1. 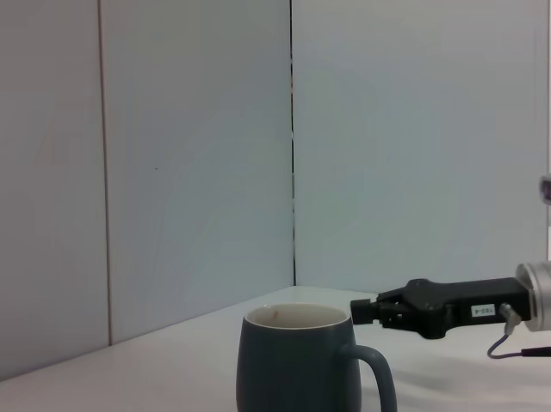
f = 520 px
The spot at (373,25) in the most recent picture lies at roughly 834 millimeters from the camera.
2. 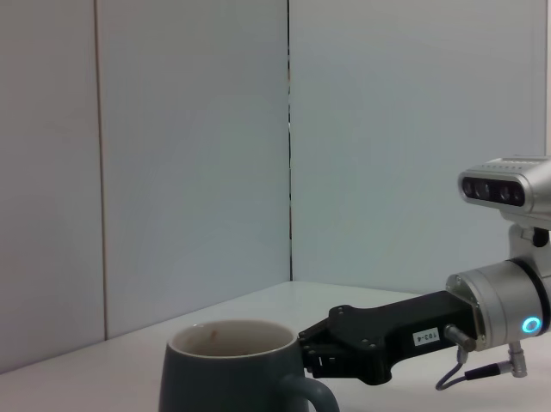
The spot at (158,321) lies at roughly 677 millimeters from the camera.
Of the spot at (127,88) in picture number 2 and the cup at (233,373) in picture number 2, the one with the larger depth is the spot at (127,88) in picture number 2.
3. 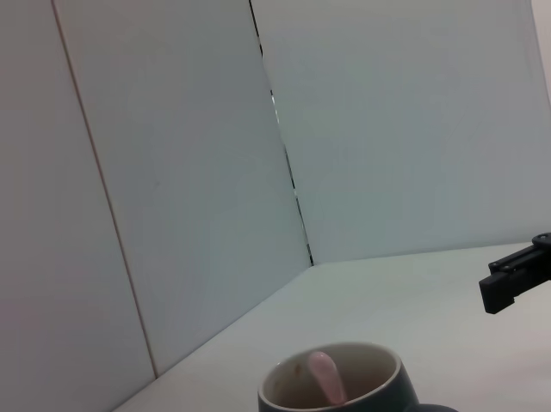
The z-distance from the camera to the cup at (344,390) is 308 millimeters.
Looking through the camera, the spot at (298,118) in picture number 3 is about 873 millimeters away.
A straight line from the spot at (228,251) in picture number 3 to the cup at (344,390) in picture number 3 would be 425 millimeters long.
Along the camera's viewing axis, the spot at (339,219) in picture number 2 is 884 millimeters out.
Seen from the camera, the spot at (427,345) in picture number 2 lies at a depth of 358 millimeters.
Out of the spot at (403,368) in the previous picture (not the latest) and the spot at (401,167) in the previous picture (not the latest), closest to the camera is the spot at (403,368) in the previous picture (not the latest).
